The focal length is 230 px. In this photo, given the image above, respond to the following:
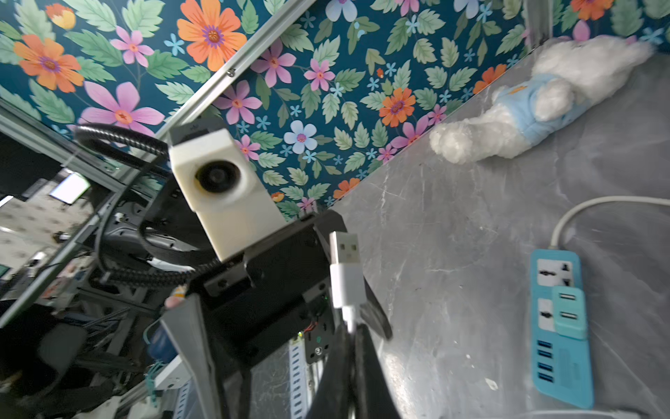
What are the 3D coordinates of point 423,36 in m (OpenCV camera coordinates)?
(0.177, -0.360, 0.540)

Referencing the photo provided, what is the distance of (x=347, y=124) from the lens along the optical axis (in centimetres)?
63.0

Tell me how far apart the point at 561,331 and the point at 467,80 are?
0.563 metres

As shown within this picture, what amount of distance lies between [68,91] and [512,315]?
88.7 cm

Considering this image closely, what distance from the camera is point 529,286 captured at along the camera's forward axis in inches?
13.07

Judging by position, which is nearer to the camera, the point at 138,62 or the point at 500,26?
the point at 138,62

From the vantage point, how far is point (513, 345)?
1.010ft

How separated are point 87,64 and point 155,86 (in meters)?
0.112

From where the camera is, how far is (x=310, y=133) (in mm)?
628

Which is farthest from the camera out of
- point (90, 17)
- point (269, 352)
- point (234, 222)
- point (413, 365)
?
point (90, 17)

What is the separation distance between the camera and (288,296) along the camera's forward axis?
163mm

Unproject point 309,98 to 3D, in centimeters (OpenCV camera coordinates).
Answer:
(-9.0, -24.2, 57.7)

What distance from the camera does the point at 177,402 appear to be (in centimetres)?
61.7

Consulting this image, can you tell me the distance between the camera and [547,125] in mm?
373

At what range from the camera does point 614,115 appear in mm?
387

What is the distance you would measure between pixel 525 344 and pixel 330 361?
0.350 metres

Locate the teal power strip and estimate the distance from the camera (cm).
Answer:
(559,363), 25.5 cm

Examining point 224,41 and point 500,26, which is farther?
point 500,26

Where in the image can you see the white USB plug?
[344, 261]
